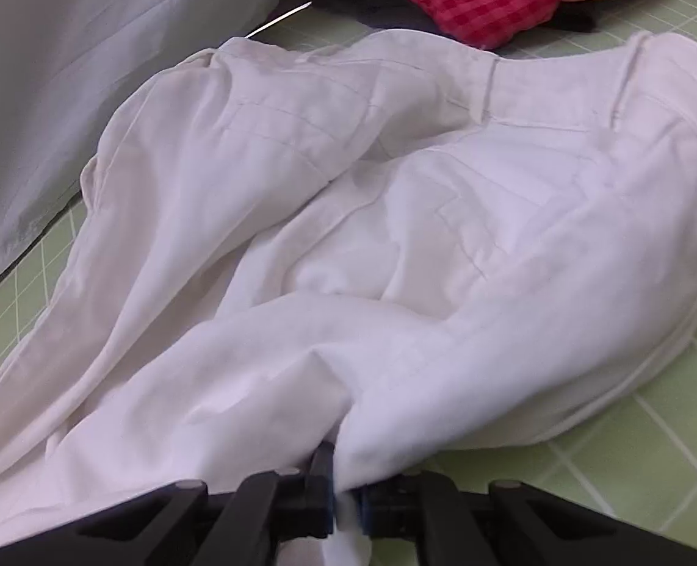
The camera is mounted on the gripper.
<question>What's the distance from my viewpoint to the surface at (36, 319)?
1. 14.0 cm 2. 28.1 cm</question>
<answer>2. 28.1 cm</answer>
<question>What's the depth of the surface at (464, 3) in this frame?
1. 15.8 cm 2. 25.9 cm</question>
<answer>2. 25.9 cm</answer>
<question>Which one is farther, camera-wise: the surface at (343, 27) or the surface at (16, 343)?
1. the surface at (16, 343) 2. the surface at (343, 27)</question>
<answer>2. the surface at (343, 27)</answer>
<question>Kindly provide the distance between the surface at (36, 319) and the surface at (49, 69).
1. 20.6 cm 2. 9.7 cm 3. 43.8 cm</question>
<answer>1. 20.6 cm</answer>
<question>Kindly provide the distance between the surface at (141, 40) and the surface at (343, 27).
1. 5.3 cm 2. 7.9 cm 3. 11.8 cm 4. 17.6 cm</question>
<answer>4. 17.6 cm</answer>
